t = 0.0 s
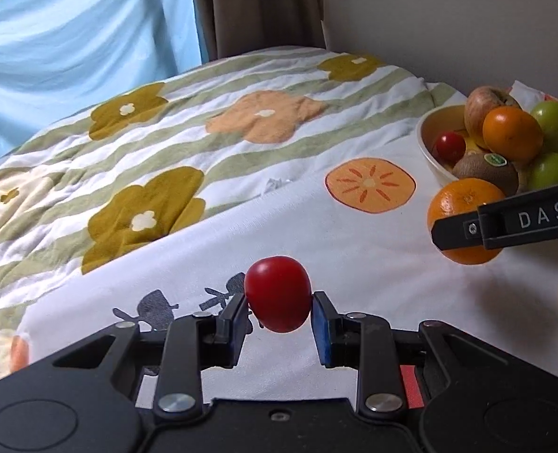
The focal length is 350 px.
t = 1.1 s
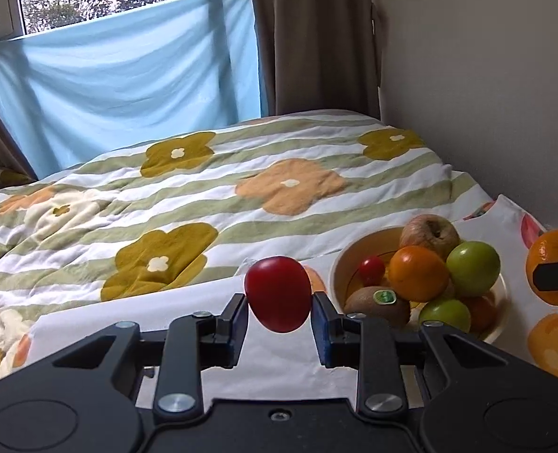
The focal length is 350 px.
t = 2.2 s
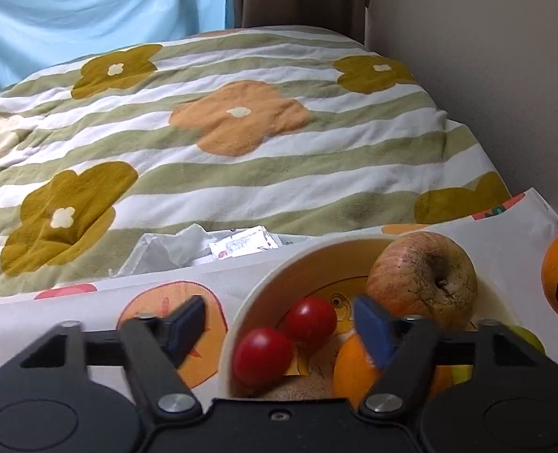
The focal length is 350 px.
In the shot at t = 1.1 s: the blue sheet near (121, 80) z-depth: 135.5 cm
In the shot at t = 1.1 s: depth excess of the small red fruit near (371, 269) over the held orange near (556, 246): 19.1 cm
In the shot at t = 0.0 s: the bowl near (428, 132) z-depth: 32.9 cm
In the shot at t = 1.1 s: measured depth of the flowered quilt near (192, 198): 93.8 cm
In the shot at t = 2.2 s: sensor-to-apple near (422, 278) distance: 18.0 cm
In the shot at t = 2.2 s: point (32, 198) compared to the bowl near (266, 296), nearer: The bowl near (266, 296)
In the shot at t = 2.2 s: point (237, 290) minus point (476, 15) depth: -44.1 cm
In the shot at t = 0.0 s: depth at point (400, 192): 30.6 cm
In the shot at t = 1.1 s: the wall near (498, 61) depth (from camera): 79.3 cm
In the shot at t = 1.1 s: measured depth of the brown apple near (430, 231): 35.8 cm
